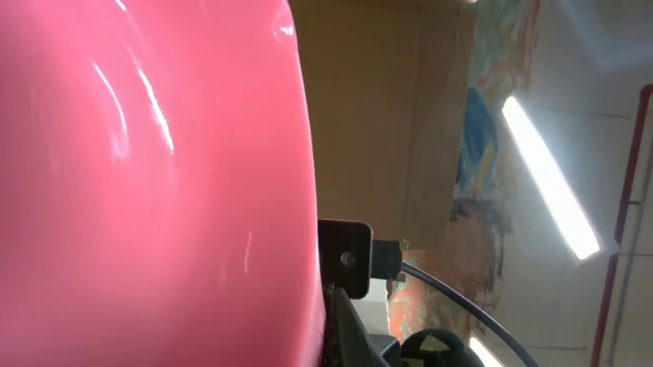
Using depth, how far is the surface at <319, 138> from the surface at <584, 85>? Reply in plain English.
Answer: approx 8 feet
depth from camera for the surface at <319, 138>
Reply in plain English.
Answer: Roughly 3 feet from the viewpoint.
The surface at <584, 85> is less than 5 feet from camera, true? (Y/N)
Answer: N
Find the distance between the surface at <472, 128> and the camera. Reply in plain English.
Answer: Depth: 8 feet.
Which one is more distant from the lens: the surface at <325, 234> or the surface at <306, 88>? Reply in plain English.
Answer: The surface at <306, 88> is farther.
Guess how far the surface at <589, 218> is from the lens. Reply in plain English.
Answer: 6 feet from the camera.
